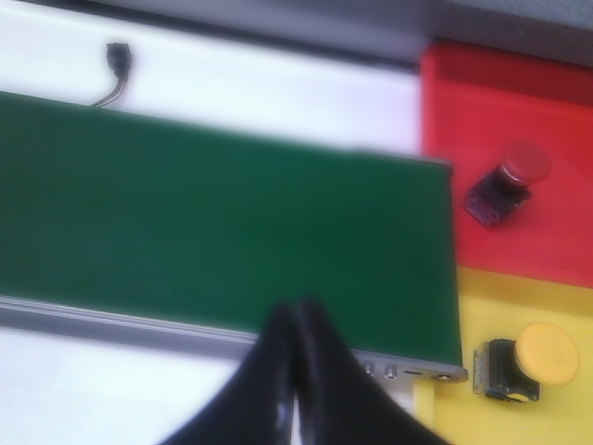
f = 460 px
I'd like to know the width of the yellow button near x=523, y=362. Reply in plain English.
I'd say 38 millimetres.
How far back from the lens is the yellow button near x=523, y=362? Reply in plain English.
Close to 274 millimetres.
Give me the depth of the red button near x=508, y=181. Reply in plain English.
The depth is 357 millimetres.
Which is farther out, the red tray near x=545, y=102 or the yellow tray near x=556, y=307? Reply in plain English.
Looks like the red tray.
